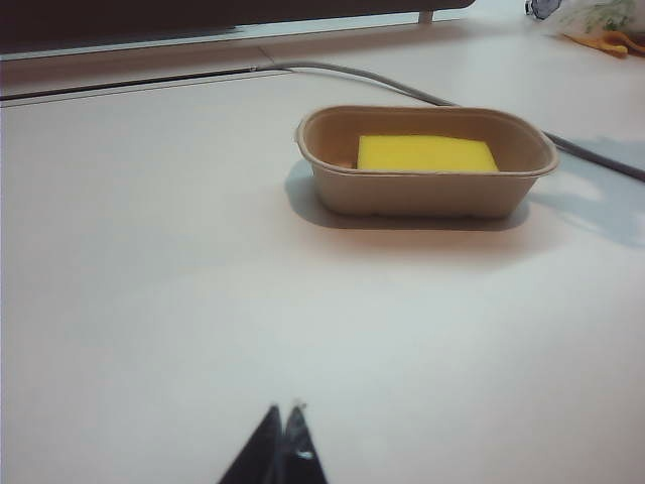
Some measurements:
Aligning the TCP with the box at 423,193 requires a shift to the right.
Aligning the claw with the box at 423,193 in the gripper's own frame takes 2.8 in right and 1.6 in down.
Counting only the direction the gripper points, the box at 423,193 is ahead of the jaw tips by 8.8 in.
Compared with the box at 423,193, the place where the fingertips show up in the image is lower.
